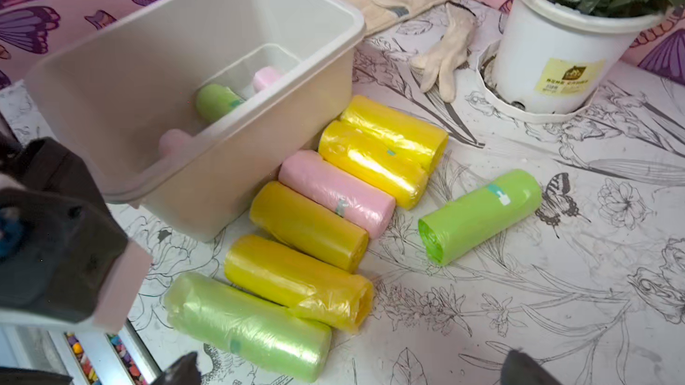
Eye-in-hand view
lateral move to align with the off-white rectangular plastic storage box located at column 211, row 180 (cm) = left 13.3
gripper advance to level with the off-white rectangular plastic storage box (cm) = 20.6
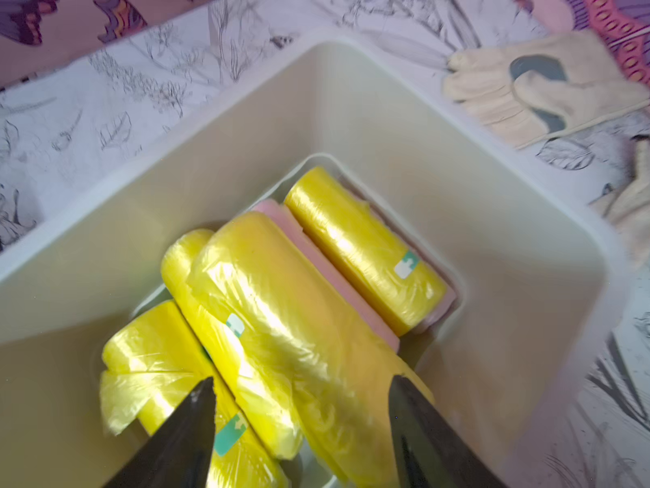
lateral move to align with the storage box located at column 216, row 139 (cm) = left 5.0
gripper advance to level with the storage box located at column 216, row 139 (cm) = 9.7
